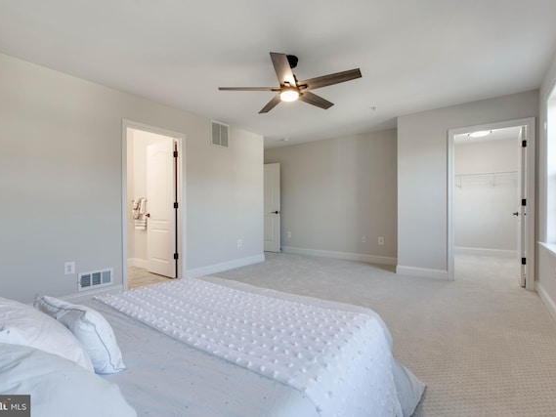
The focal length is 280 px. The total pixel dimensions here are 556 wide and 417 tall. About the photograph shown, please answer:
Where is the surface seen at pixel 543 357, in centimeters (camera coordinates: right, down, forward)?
(191, 107, 202)

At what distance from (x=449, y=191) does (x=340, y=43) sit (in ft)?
9.13

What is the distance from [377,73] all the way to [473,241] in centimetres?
503

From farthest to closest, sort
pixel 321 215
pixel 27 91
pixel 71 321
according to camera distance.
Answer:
pixel 321 215 > pixel 27 91 > pixel 71 321

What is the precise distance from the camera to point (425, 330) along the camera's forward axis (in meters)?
2.46

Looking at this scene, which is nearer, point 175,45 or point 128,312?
point 128,312

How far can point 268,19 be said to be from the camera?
2121mm

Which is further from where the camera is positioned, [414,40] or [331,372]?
[414,40]

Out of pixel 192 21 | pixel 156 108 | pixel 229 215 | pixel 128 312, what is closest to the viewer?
pixel 128 312

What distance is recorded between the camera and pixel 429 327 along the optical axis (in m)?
2.52

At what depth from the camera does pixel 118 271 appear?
337 cm

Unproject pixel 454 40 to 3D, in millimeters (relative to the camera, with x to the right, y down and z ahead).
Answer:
(1527, -1452, 2429)

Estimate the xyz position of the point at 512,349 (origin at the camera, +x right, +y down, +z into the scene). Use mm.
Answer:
(1786, 1073, 2146)

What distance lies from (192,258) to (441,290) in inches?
136

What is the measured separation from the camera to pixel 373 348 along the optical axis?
1.21 meters

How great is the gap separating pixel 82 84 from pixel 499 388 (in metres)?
4.46

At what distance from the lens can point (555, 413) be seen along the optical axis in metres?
1.49

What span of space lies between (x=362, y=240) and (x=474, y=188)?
2897mm

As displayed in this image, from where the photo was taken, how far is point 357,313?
1380 millimetres

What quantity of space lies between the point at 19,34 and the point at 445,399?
403cm

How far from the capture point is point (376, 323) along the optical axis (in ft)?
4.43

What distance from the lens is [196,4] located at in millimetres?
1978

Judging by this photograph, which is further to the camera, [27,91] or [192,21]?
[27,91]
